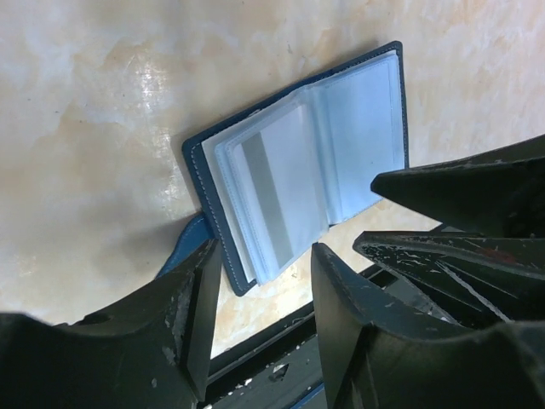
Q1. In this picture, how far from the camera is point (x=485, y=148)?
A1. 40.8 centimeters.

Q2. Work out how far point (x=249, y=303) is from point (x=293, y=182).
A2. Close to 8.4 centimeters.

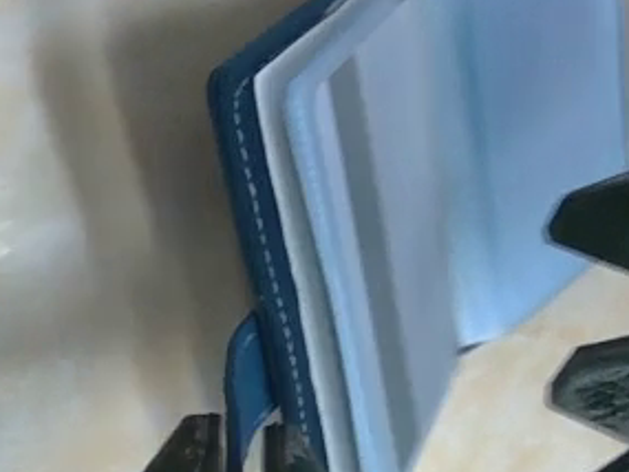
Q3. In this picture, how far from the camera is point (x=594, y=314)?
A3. 29.6 centimeters.

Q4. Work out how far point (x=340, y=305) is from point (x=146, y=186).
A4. Close to 4.1 centimeters.

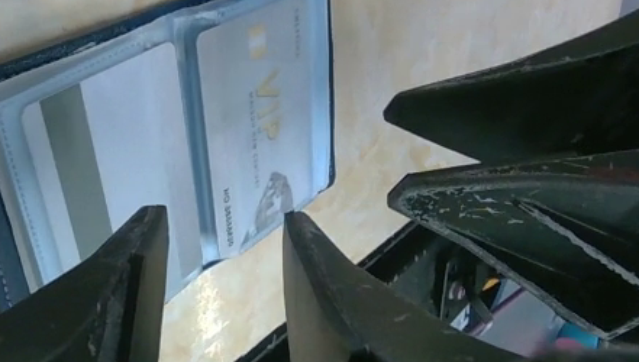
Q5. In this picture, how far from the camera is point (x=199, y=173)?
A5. 20.7 centimeters.

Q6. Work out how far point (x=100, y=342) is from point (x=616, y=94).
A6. Close to 19.5 centimeters.

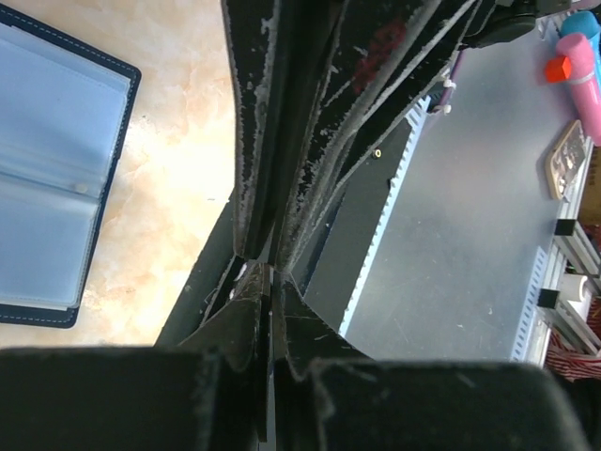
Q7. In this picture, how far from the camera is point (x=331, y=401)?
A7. 3.1 centimeters.

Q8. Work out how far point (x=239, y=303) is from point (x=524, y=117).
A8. Close to 63.0 centimeters.

